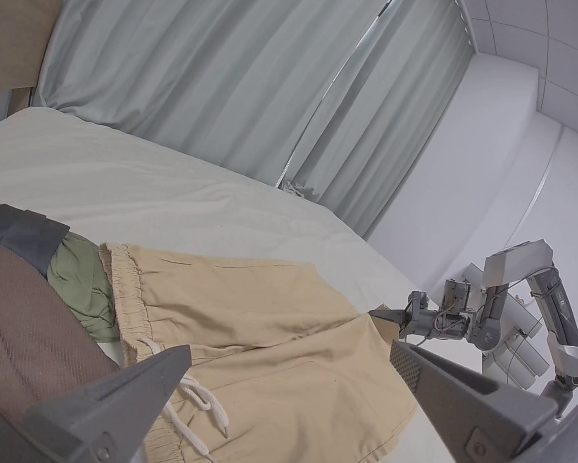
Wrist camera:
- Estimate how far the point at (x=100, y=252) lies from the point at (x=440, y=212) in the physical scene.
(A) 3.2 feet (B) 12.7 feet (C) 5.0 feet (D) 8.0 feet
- D
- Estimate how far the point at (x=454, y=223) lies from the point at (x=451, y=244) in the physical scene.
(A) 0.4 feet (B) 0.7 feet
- B
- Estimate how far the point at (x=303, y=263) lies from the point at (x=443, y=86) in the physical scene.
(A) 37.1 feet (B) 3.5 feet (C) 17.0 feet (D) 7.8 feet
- D
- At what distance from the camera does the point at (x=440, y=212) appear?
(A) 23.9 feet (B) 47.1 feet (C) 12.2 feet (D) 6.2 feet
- D
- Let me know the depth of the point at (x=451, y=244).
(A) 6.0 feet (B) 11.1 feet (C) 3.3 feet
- A
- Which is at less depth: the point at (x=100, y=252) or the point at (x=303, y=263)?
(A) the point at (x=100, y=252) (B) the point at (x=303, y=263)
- A
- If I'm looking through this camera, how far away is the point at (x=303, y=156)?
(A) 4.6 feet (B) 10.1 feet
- A
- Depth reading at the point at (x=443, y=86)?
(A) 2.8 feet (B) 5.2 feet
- B
